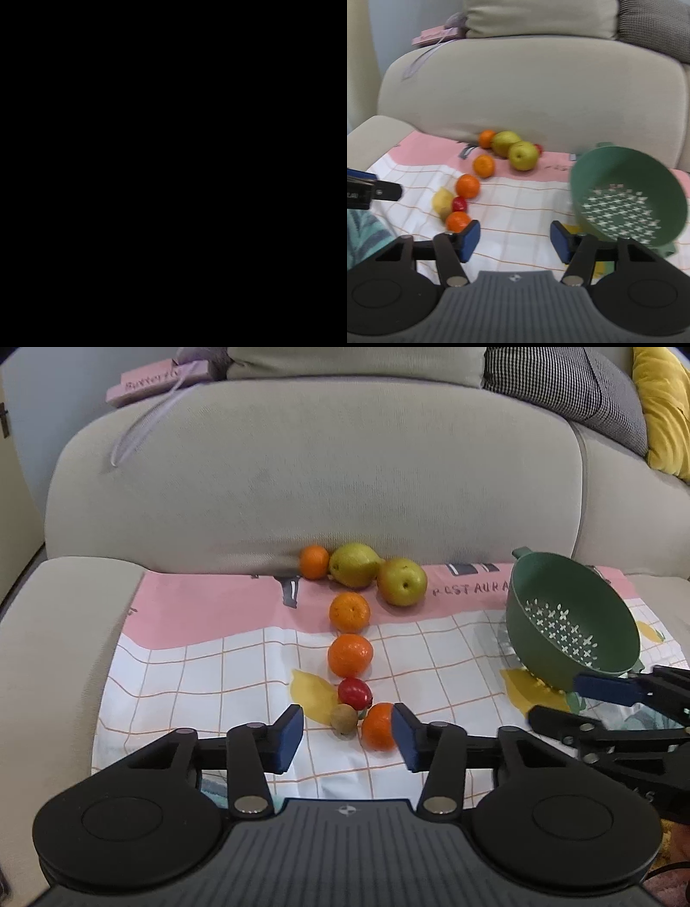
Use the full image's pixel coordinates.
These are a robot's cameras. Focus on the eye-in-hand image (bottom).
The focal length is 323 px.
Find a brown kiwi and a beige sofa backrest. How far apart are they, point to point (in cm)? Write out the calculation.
Brown kiwi: pixel (343, 719), depth ≈ 27.1 cm
Beige sofa backrest: pixel (324, 476), depth ≈ 38.2 cm
Gap in the image plane ≈ 28.0 cm
Depth gap = 38.2 - 27.1 = 11.1 cm
Straight-line distance = √(gap in the image plane² + depth gap²) = √(28.0² + 11.1²) = 30.1 cm
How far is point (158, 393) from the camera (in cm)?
32.7
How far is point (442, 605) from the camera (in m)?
0.394
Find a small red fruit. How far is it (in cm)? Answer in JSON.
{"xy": [354, 693], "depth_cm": 28.6}
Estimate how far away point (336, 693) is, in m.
0.307
